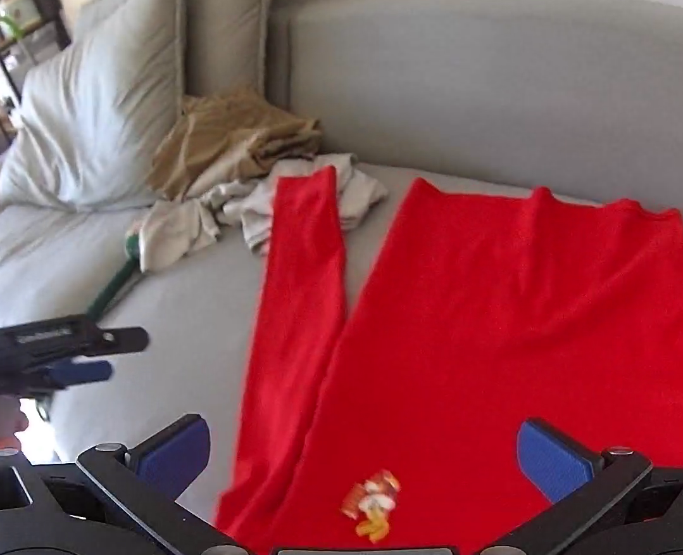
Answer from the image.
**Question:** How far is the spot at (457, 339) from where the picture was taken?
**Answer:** 43.9 centimetres

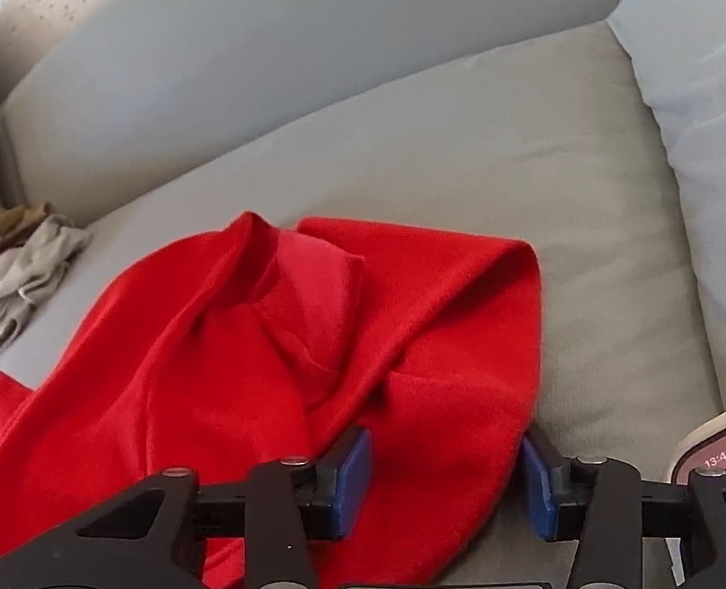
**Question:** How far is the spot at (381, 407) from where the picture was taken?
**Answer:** 16.9 centimetres

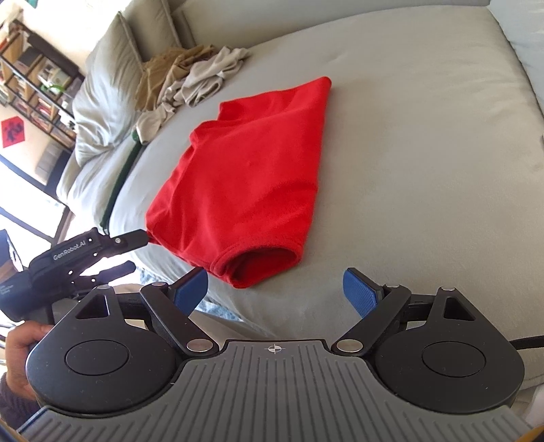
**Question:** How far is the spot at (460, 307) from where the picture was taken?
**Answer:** 6.9 centimetres

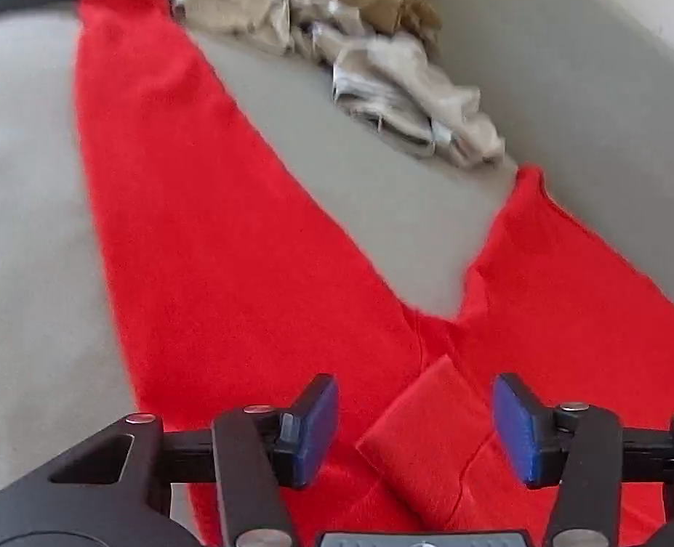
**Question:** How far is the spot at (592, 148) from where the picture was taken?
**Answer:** 59.5 centimetres

